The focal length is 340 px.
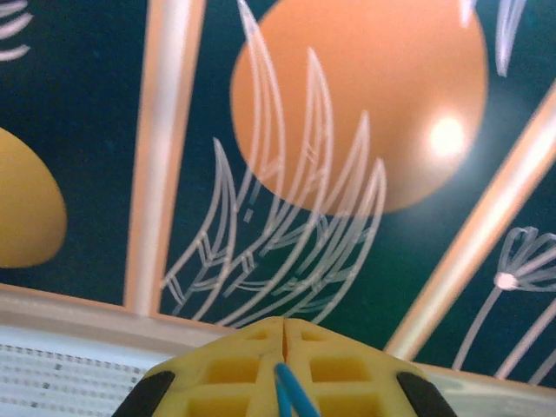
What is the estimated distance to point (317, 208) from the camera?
0.360 m

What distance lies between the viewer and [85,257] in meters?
0.392

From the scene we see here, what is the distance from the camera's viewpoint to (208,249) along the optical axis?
1.265 feet

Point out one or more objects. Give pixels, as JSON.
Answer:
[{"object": "blue strand", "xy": [284, 393]}]

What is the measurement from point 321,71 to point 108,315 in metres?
0.383

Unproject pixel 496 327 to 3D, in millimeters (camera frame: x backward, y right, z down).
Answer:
(-445, 288, 152)

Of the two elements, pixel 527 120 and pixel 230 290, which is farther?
pixel 230 290

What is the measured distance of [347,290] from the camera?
1.359 feet

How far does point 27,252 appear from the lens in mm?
388

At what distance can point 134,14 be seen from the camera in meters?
0.273

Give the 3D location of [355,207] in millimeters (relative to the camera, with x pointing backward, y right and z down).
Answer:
(-359, 83, -3)

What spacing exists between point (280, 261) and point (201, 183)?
125 millimetres

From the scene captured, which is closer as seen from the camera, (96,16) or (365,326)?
(96,16)

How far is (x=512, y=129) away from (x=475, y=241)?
0.125m

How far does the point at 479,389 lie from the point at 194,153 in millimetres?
530

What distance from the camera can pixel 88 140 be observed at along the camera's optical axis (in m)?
0.324

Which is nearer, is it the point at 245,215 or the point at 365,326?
the point at 245,215

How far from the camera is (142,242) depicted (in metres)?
0.381
